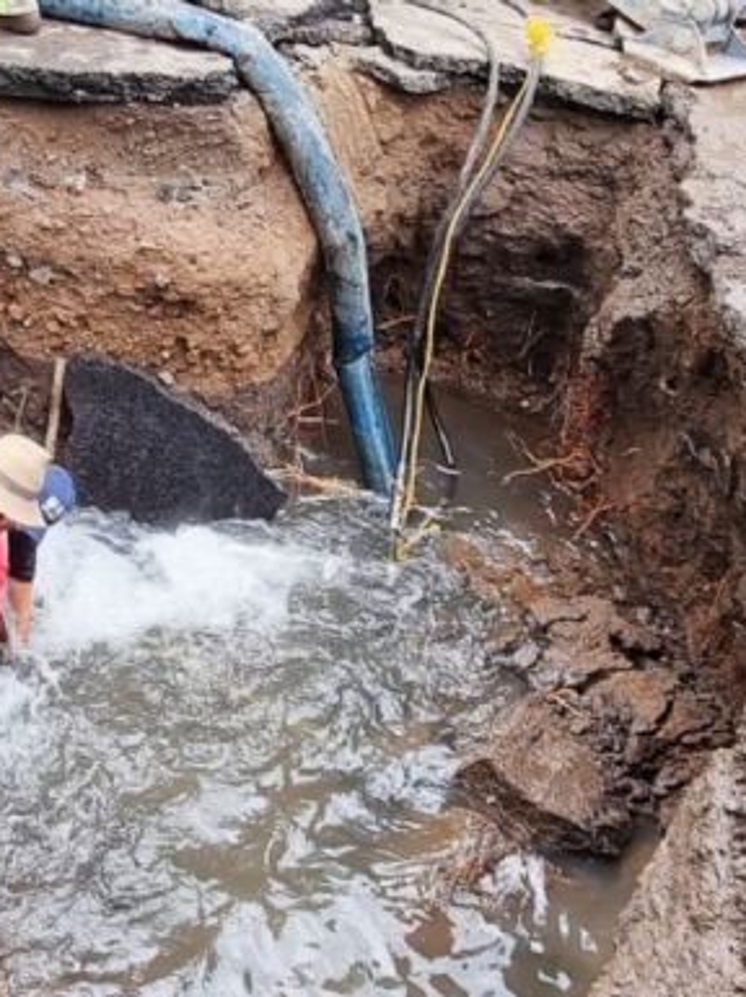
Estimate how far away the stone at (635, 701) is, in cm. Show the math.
Edges: (585, 695), (673, 695)
Actual size ≈ 31.9 cm
Size in pixels = 673 - 585 = 88 px
Focal length ≈ 1310 px
Distance from the camera = focal length · actual size / size in pixels = 1310 · 31.9 / 88 = 474.9 cm
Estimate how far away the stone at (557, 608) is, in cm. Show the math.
Edges: (526, 617), (587, 607)
Actual size ≈ 24.4 cm
Size in pixels = √((587 - 526)² + (617 - 607)²) = 62 px
Distance from the camera = focal length · actual size / size in pixels = 1310 · 24.4 / 62 = 515.5 cm
